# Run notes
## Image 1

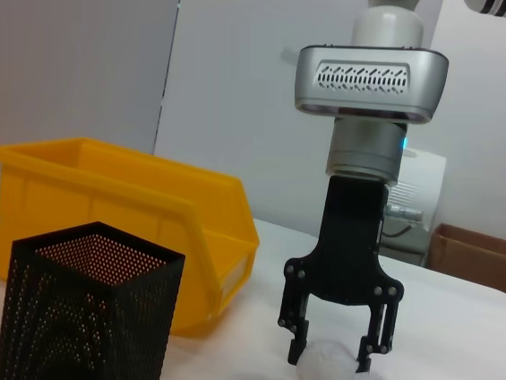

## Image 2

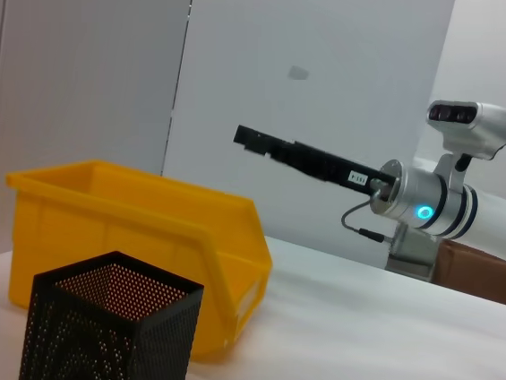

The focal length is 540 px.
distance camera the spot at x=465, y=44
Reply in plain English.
I'd say 2696 mm.
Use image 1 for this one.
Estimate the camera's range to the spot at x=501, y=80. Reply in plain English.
Looks like 2702 mm.
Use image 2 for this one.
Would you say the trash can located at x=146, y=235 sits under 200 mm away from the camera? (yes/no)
no
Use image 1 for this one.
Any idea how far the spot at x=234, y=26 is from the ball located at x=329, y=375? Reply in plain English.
Approximately 619 mm.
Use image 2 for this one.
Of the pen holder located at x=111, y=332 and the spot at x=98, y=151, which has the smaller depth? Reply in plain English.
Should be the pen holder located at x=111, y=332.
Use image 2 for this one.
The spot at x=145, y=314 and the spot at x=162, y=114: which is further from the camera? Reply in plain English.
The spot at x=162, y=114 is further away.
